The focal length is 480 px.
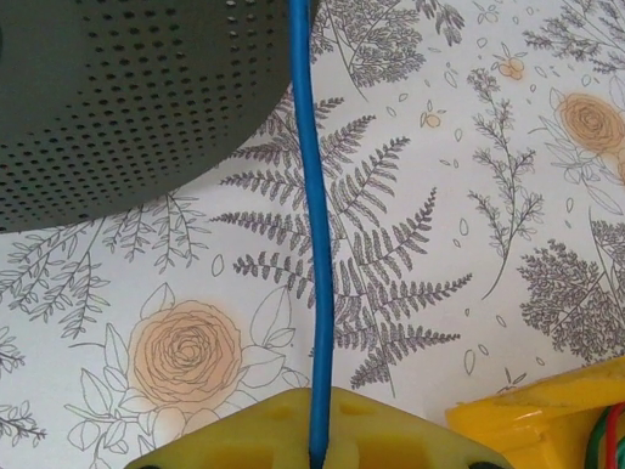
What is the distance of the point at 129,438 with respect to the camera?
158 mm

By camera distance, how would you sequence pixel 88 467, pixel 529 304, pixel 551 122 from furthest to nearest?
pixel 551 122
pixel 529 304
pixel 88 467

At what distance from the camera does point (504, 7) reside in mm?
286

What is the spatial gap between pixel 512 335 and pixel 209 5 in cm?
16.7

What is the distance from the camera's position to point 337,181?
21.4 cm

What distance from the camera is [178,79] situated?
130 millimetres

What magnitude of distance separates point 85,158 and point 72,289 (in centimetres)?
5.6

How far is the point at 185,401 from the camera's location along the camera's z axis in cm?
16.6

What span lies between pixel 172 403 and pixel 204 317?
32 millimetres

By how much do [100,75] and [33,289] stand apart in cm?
9.4

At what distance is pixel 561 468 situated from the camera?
0.438 feet

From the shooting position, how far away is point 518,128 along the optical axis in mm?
246

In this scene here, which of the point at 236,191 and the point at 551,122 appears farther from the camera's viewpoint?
the point at 551,122

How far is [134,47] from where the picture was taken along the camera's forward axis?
0.116 m

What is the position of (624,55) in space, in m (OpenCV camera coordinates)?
(0.189, -0.109, 0.285)

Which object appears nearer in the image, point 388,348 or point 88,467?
point 88,467

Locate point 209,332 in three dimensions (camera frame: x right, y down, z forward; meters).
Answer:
(-0.038, 0.037, 0.177)

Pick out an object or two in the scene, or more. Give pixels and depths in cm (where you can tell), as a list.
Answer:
- thin blue cable [311, 184]
- yellow tray [570, 407]: 12.8 cm
